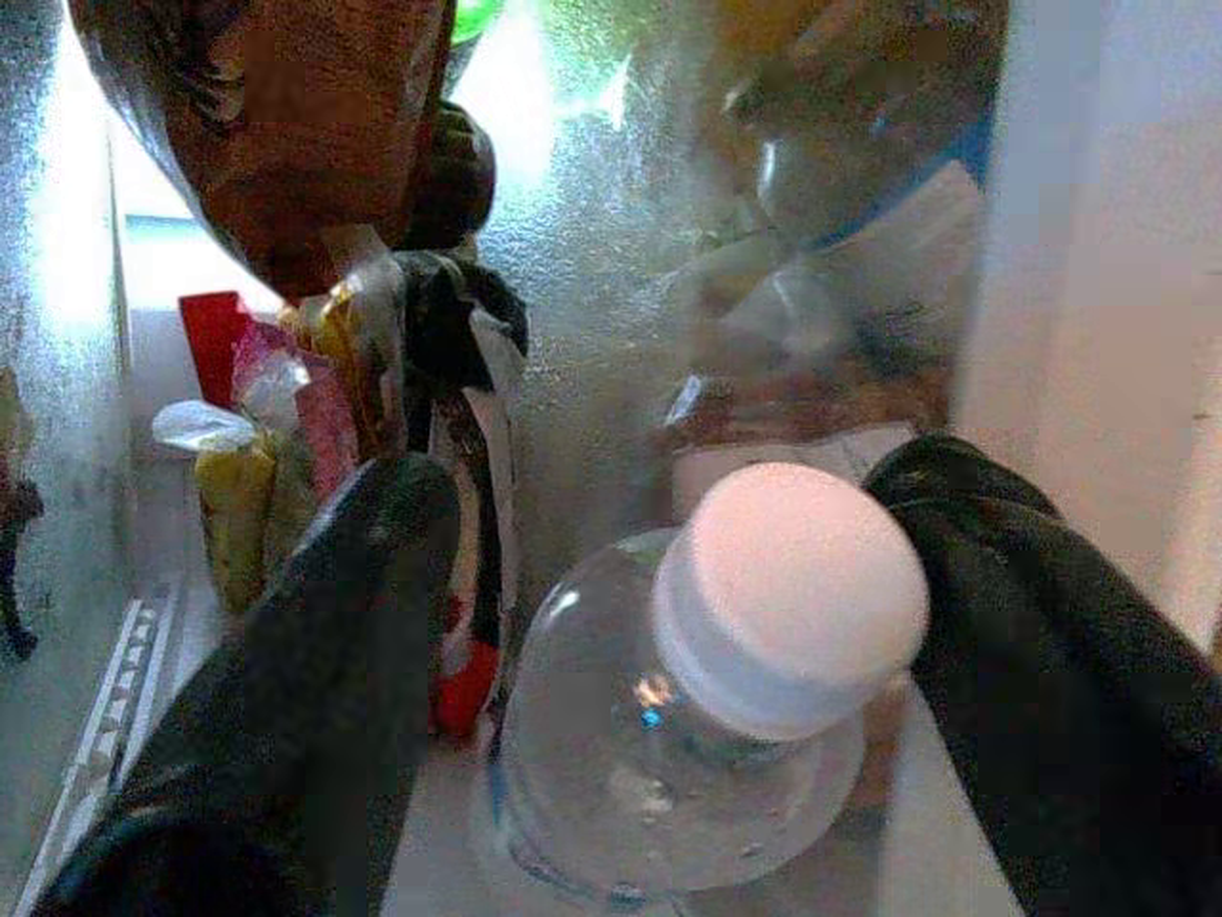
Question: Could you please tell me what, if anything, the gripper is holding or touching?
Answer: A clear bottle with a white cap

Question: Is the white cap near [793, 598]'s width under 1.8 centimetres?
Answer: Nope

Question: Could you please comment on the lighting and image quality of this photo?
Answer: Grainy and somewhat blurry, with bright glare at upper left

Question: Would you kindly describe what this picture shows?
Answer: Two dark gripper fingers are on either side of a clear bottle with a pale cap, with colourful wrapped items and a dark brown object hanging beside a shiny, reflective surface behind it.

